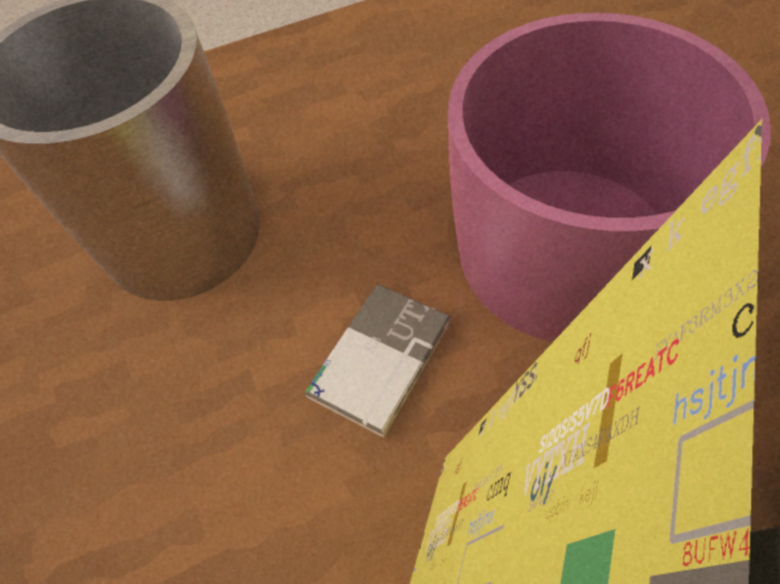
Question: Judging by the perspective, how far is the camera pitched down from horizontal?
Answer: approximately 57°

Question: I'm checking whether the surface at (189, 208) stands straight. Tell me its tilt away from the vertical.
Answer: approximately 2°

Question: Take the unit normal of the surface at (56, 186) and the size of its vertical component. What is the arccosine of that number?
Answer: approximately 89°

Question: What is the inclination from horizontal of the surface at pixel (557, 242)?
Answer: approximately 89°

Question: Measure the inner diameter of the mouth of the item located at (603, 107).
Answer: approximately 4 in

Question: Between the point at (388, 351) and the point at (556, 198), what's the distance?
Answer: approximately 4 in

